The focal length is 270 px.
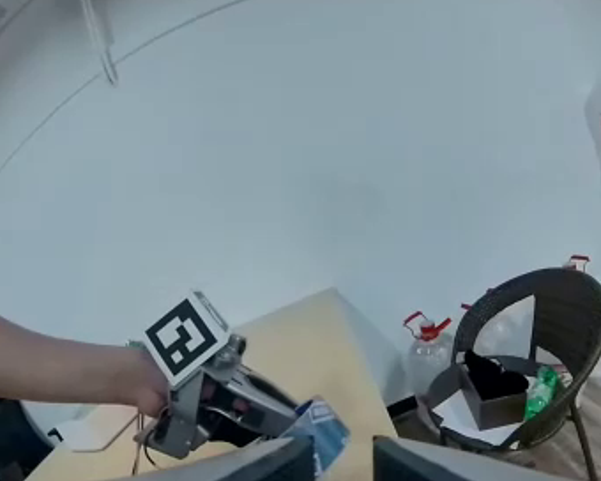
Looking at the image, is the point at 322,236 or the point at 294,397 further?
the point at 322,236

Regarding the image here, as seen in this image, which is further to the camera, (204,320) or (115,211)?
(115,211)

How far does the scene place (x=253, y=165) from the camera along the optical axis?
3.635 feet

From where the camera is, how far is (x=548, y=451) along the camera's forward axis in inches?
19.72

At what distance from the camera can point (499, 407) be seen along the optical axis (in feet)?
1.47

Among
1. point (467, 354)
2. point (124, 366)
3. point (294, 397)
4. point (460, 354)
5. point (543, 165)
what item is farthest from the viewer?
point (543, 165)

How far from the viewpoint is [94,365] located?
0.21 metres

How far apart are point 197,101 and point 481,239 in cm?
137.7

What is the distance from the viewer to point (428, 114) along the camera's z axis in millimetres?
1076

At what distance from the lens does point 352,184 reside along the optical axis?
1087mm

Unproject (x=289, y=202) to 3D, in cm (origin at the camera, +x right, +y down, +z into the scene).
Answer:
(-4.7, -15.3, 109.8)

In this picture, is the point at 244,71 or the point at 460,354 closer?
the point at 460,354

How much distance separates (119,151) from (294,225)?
2.875 feet

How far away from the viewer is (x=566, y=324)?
0.48 metres

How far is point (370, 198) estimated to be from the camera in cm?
108.2

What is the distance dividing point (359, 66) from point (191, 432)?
1.33m

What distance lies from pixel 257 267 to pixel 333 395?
791 millimetres

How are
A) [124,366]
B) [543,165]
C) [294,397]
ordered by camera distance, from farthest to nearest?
[543,165]
[294,397]
[124,366]

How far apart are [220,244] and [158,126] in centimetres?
60.0

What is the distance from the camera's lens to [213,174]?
1116mm

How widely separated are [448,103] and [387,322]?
3.360 feet

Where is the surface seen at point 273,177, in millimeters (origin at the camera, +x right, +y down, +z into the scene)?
(-111, -253, 1103)

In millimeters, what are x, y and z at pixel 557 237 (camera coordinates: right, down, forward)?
(1313, -95, 1032)
